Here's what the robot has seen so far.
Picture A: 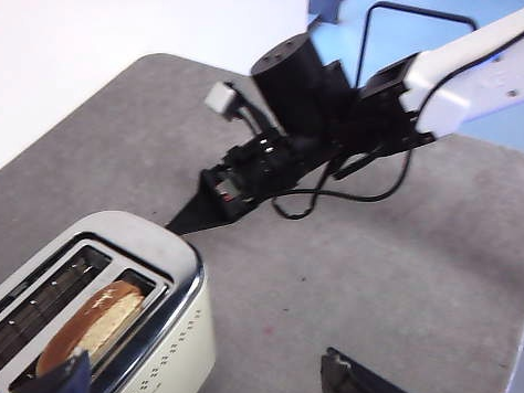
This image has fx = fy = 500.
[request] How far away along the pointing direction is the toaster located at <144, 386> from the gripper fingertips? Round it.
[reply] Around 0.24 m forward.
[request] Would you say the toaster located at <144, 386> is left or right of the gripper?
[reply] My answer: left.
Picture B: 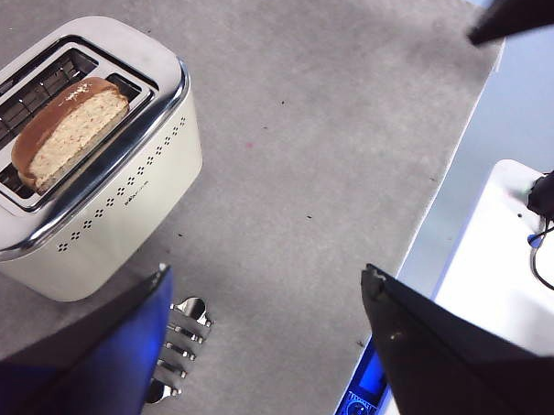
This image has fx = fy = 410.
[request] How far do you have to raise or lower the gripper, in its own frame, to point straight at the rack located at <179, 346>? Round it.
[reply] Shift 0.25 m down to line up.
